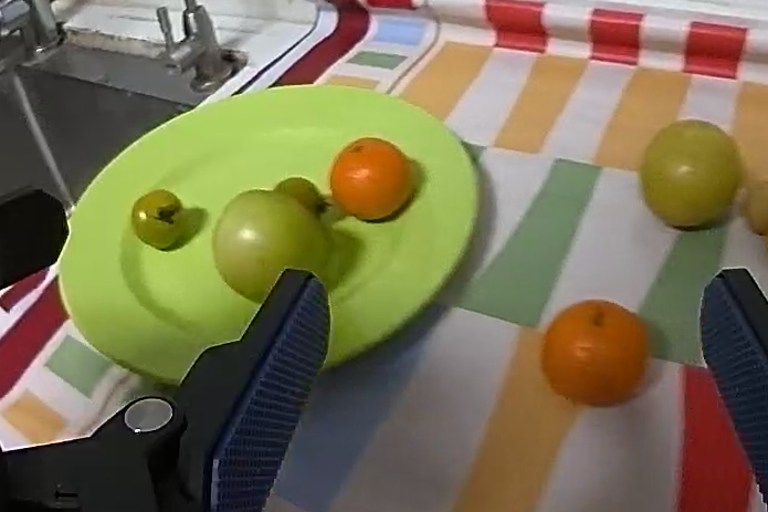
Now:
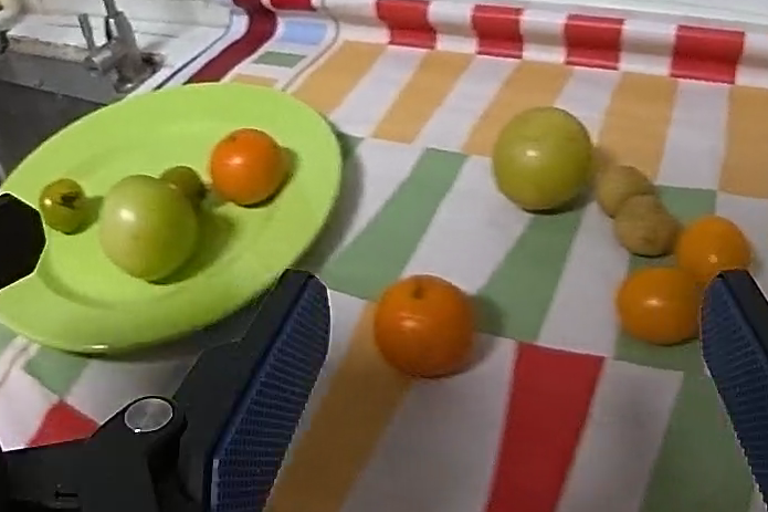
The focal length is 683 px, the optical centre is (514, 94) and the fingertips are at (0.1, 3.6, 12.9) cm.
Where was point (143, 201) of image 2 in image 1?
[268, 220]
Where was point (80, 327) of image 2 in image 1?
[168, 349]
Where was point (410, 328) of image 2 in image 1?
[583, 355]
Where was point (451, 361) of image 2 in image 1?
[627, 388]
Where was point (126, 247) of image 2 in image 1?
[249, 269]
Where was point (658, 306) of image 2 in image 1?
out of view
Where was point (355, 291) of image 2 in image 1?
[503, 314]
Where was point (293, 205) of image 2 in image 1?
[422, 220]
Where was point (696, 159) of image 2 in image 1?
out of view
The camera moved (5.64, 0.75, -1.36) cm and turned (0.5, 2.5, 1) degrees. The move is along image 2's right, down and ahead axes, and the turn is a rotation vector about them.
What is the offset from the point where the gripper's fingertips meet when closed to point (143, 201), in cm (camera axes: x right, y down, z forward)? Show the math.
In image 1: (268, 220)
Lens distortion: too large to triangulate
Depth ≈ 27.7 cm
Right of the camera ≈ -17.0 cm
Down from the camera ≈ 4.9 cm
Offset = (right, down, depth) − fingertips = (-17.0, 4.9, 27.7) − (0.1, 3.6, 12.9) = (-17.1, 1.3, 14.8) cm
Is that point where the fingertips would close? no
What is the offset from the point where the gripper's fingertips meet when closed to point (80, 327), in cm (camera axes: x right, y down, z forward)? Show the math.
In image 1: (168, 349)
Lens distortion: too large to triangulate
Depth ≈ 24.6 cm
Right of the camera ≈ -19.3 cm
Down from the camera ≈ 10.4 cm
Offset = (right, down, depth) − fingertips = (-19.3, 10.4, 24.6) − (0.1, 3.6, 12.9) = (-19.4, 6.8, 11.7) cm
Is that point where the fingertips would close? no
